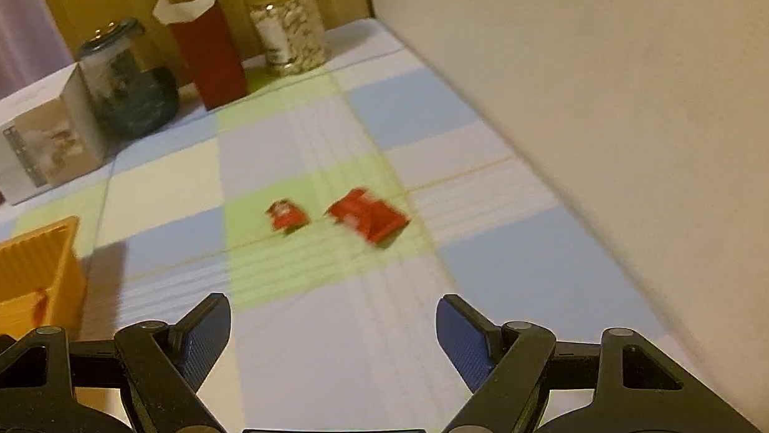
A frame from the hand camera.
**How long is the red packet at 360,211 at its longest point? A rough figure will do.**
About 5 centimeters

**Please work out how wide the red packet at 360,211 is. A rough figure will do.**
About 3 centimeters

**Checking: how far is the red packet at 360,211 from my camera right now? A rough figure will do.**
About 40 centimeters

